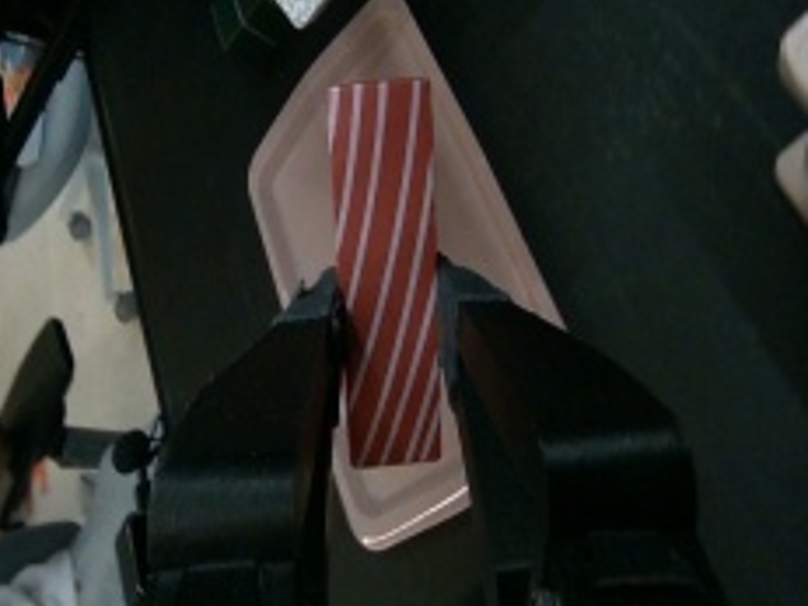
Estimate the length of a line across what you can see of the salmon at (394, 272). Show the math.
True span ≈ 2.2 cm
Edge pixels: (338, 274), (436, 271)
Apparent span = √((436 - 338)² + (274 - 271)²) = 98 px
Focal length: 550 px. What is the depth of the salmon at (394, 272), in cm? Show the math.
Depth = focal length × true span / apparent span = 550 × 2.2 / 98 = 12.3 cm
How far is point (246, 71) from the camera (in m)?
0.396
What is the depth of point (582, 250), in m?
0.242
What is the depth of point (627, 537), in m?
0.072
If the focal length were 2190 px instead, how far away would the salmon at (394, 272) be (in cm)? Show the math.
Depth = focal length × true span / apparent span = 2190 × 2.2 / 98 = 49.2 cm
